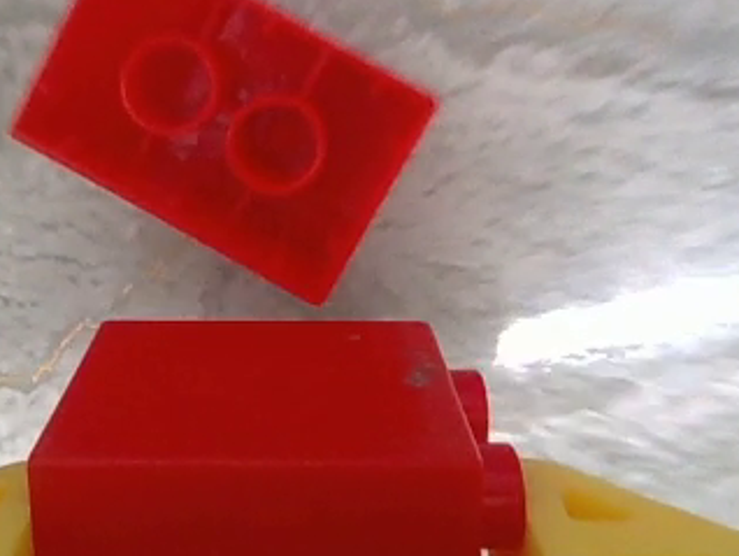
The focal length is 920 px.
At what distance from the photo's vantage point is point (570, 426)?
0.500 ft

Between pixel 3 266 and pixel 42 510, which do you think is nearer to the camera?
pixel 42 510

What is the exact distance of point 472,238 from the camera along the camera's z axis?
144mm

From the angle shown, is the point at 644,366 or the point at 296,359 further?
the point at 644,366

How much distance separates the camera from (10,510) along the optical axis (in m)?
0.08

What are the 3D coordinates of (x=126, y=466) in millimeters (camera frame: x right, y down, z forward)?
(-20, 16, 77)

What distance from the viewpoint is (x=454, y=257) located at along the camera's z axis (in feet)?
0.47

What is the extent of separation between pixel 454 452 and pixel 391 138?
5.0 centimetres

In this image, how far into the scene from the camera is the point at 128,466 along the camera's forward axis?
3.03 inches

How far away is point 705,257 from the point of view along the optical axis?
146 mm

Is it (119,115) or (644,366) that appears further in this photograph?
(644,366)

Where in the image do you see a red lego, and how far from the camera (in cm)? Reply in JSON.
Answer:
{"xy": [254, 464], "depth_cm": 7.8}

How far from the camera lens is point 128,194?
0.12 metres

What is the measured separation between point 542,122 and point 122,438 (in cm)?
8.5

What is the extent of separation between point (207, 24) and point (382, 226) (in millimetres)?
44

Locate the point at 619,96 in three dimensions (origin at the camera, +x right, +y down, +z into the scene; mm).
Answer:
(37, -27, 139)

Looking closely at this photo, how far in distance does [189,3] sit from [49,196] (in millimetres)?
45

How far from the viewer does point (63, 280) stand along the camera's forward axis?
0.14 meters
